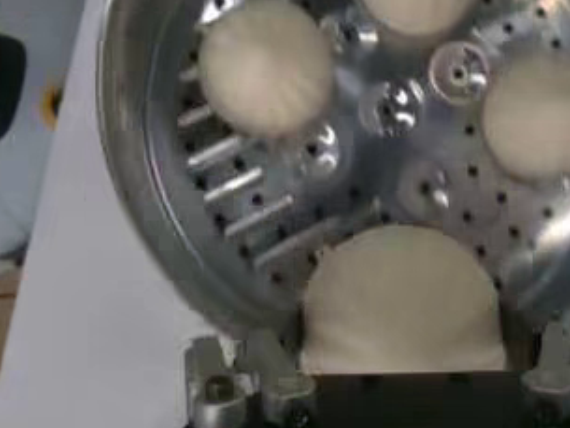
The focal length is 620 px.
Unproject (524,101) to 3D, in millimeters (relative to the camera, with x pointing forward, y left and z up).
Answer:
(336, -138, 64)

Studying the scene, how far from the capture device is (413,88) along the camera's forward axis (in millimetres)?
376

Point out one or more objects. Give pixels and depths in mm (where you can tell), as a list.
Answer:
- held baozi (402, 303)
- tray (402, 141): 376 mm

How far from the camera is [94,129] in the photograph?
1.739ft

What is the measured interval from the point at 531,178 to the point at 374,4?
142 millimetres

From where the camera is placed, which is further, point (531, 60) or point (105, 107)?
point (531, 60)

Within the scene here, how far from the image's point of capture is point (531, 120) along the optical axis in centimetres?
33.3

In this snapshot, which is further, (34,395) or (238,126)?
(34,395)

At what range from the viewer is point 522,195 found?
1.221 ft

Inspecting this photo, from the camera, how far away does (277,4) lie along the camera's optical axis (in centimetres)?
34.3

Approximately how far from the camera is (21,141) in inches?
41.03

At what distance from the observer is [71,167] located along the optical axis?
530 mm

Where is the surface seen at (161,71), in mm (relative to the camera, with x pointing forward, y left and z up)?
(378, 71, 84)

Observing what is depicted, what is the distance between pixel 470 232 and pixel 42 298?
0.34m

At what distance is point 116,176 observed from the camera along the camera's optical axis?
30.0 cm

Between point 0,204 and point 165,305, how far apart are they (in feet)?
2.06

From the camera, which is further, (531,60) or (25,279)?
(25,279)

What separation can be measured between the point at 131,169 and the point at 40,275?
243mm
